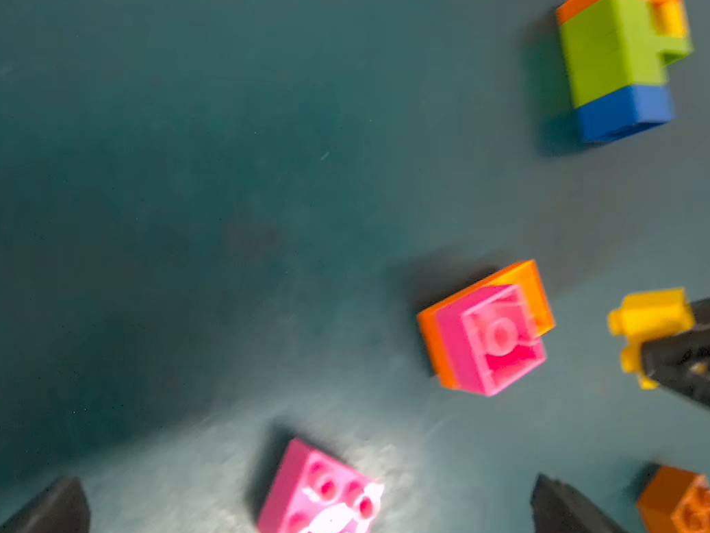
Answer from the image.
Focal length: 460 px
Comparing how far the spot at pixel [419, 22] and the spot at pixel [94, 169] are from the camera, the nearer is the spot at pixel [94, 169].
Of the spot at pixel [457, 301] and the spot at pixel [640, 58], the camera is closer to the spot at pixel [457, 301].
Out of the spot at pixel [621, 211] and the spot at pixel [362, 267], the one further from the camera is the spot at pixel [621, 211].
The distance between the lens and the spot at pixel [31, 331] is 13.0 cm.
